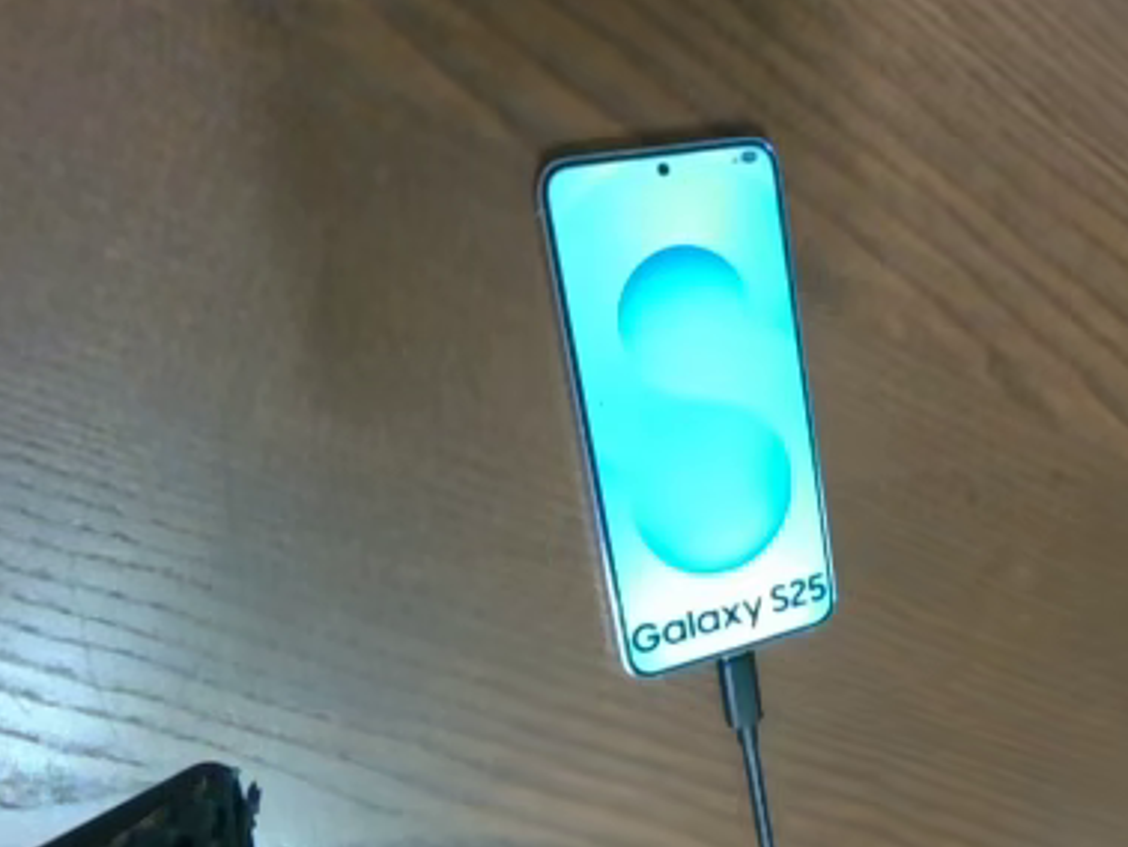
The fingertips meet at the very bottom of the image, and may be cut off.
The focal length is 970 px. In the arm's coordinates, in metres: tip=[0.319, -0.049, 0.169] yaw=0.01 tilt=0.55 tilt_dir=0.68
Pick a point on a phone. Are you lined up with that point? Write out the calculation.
Phone: pixel (666, 228)
Going straight down, the gripper lands at: (403, 534)
Error right in the image ≈ 0.070 m
Error up in the image ≈ 0.081 m
Image right, in the arm's axes = (cos(yaw), sin(yaw)) = (cos(0.01), sin(0.01)) = (1.000, 0.010)
Image up, in the arm's axes = (-sin(yaw), cos(yaw)) = (-0.010, 1.000)
Move = error right × image right + error up × image up = 0.070 × (1.000, 0.010) + 0.081 × (-0.010, 1.000) = (0.069, 0.082) m
Goal = tip + move = (0.319, -0.049) + (0.069, 0.082) = (0.388, 0.033) m
Distance to move = √(0.069² + 0.082²) = 0.107 m
Lined up (within 0.02 m)? 0.107 ≥ 0.02, so no
